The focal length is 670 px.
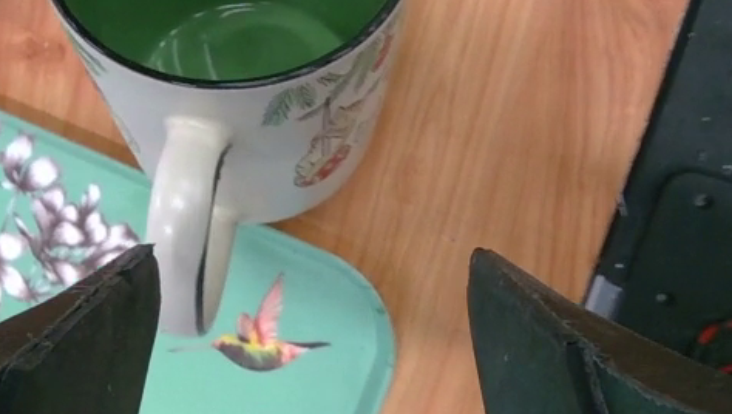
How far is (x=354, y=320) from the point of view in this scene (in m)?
0.31

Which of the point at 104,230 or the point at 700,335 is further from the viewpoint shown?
the point at 104,230

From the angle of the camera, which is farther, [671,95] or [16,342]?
[671,95]

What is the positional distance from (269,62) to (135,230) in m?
0.12

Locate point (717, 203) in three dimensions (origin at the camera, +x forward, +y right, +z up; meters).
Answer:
(0.261, 0.132, 0.002)

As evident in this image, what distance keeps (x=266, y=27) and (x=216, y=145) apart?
0.12 metres

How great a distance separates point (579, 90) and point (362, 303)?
0.426 ft

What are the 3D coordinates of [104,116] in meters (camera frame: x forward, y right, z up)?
(0.326, -0.132, 0.045)

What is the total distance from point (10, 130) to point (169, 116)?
0.22 m

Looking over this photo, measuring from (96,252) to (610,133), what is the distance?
250 millimetres

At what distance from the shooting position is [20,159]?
33.7 centimetres

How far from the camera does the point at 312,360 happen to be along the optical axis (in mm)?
316

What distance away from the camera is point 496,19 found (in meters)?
0.27

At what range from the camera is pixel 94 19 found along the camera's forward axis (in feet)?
0.64

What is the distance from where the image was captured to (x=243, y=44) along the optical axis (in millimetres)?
269

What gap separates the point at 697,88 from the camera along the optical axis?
0.853 feet

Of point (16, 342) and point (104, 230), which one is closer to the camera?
point (16, 342)

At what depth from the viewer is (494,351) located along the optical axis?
0.429ft

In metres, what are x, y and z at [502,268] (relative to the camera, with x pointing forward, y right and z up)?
(0.134, 0.026, -0.012)

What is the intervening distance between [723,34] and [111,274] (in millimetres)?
237

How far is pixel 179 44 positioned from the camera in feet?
0.85

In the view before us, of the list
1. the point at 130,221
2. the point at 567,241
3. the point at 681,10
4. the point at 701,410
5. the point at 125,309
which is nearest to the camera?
the point at 701,410

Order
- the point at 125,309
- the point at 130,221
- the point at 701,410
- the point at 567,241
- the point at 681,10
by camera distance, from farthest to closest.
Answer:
1. the point at 130,221
2. the point at 567,241
3. the point at 681,10
4. the point at 125,309
5. the point at 701,410
